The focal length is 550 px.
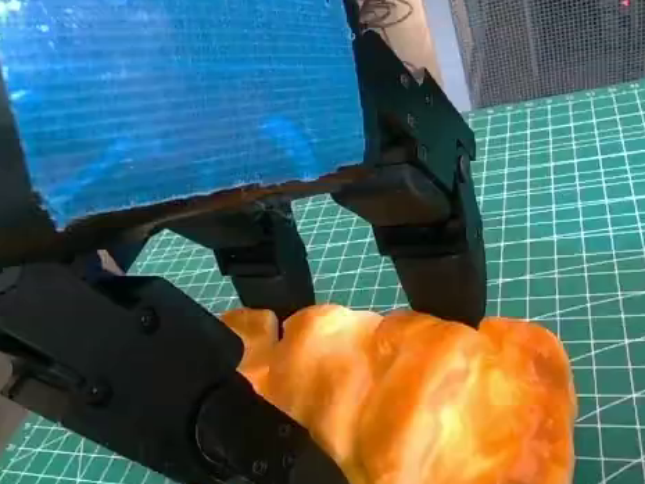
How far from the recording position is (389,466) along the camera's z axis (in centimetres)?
11.2

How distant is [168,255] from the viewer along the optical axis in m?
0.293

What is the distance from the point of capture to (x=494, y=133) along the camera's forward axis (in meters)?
0.272

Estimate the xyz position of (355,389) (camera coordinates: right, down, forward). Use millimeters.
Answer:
(8, 34, 125)

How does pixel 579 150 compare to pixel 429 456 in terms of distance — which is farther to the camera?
pixel 579 150

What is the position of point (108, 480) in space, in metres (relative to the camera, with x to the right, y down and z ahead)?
(-0.076, 0.085, 0.192)

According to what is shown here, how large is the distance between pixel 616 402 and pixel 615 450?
15 mm

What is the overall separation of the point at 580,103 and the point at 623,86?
0.072ft

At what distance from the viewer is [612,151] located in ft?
0.750

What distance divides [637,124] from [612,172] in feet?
0.116

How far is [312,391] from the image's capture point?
0.128m

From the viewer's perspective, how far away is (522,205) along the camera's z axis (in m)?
0.224

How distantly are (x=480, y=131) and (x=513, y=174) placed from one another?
4.4cm

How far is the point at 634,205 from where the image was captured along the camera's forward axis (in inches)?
7.91

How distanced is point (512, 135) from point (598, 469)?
0.172 meters

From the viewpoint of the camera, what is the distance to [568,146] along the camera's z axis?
242mm

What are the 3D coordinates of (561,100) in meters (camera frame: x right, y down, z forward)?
(0.121, -0.071, 0.273)

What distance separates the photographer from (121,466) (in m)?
0.194

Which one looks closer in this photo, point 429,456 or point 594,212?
point 429,456

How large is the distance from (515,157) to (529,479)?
0.175 meters
